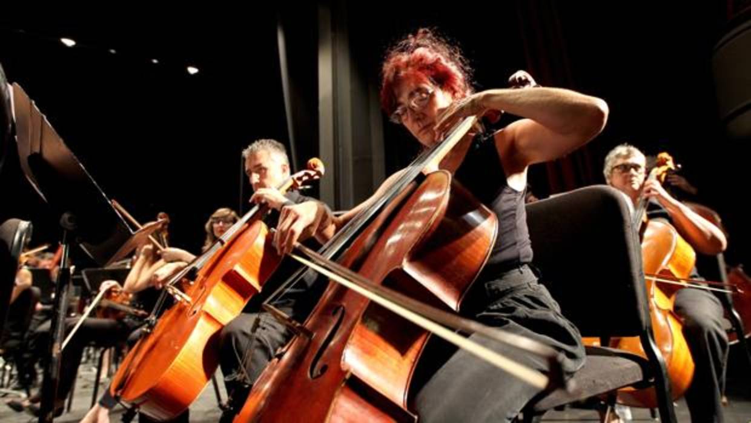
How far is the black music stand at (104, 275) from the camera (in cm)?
340.2
